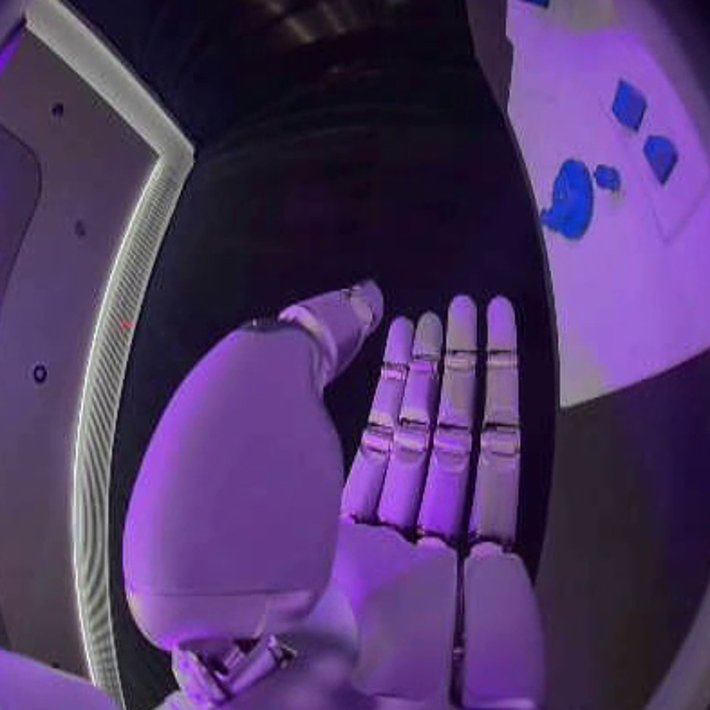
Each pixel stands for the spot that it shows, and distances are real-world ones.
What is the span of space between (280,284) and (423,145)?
2.133 feet

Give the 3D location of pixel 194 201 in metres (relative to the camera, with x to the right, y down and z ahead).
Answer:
(-0.903, -0.741, 1.133)

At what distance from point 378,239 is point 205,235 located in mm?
854

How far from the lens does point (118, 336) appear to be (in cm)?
93.7

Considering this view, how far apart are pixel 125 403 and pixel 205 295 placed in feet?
2.34

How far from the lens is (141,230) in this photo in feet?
3.51

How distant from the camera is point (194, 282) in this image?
935 mm

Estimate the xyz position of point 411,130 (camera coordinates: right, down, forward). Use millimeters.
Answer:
(229, -684, 793)

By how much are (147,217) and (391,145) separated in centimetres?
144.1

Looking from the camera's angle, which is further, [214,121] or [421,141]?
[214,121]

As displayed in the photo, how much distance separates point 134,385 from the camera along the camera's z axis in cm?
92.7

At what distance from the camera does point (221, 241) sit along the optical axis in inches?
37.05

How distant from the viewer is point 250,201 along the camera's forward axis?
94.5cm

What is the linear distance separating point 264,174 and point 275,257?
1.422 ft

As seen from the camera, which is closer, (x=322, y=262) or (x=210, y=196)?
(x=322, y=262)

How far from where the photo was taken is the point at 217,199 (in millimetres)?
1044

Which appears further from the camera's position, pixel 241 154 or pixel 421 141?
pixel 241 154

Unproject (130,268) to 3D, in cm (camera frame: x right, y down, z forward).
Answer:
(-127.3, -44.1, 101.4)

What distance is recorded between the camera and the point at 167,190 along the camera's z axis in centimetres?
119.9

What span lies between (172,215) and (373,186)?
4.272 feet

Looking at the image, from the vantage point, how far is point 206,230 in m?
1.00
